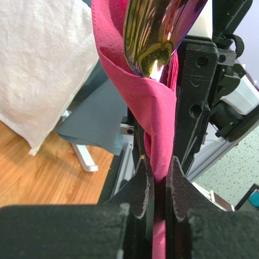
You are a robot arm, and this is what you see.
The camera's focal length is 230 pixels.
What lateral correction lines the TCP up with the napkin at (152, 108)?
0.3 cm to the left

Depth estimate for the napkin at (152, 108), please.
Roughly 10.5 cm

